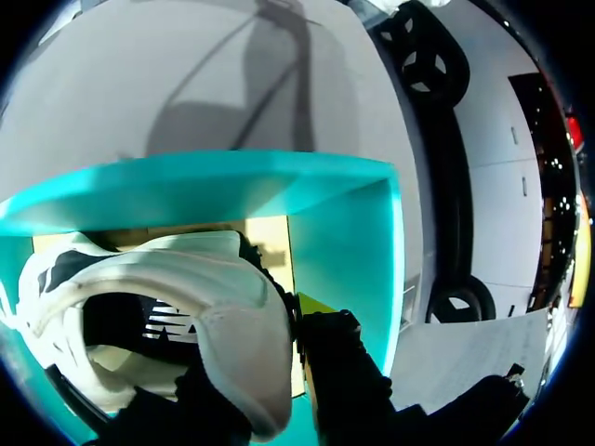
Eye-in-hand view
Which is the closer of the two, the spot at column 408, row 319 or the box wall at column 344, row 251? box wall at column 344, row 251
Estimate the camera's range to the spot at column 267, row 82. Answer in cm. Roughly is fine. 21
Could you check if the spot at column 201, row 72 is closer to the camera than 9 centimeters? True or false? false
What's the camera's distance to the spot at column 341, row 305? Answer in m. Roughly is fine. 0.13
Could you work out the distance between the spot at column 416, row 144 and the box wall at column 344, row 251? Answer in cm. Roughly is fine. 202
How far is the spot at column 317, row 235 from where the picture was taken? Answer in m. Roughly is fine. 0.15
